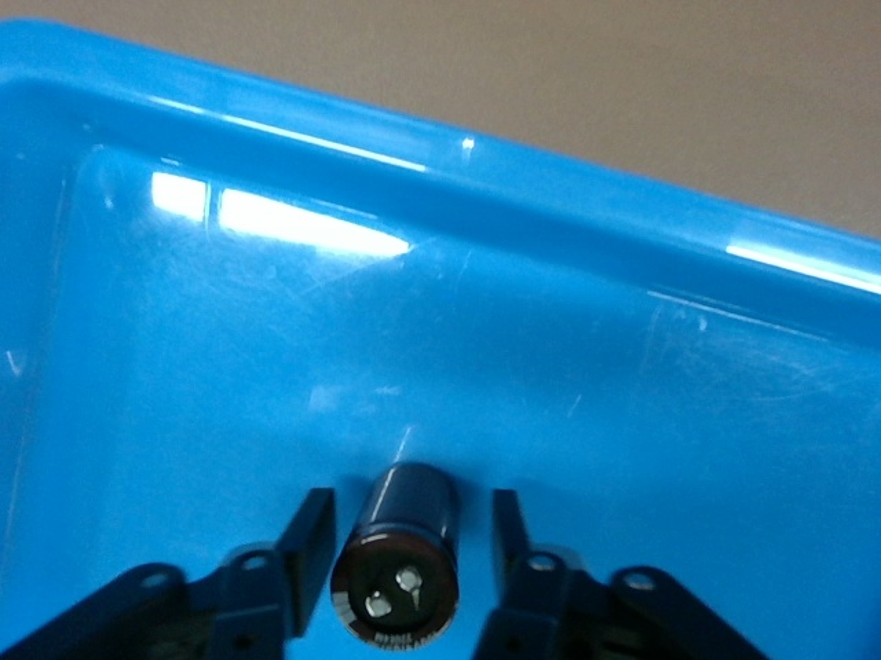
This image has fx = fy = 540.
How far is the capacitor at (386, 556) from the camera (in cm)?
12.6
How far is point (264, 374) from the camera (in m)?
0.165
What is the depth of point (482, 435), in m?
0.165
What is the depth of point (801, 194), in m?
0.152
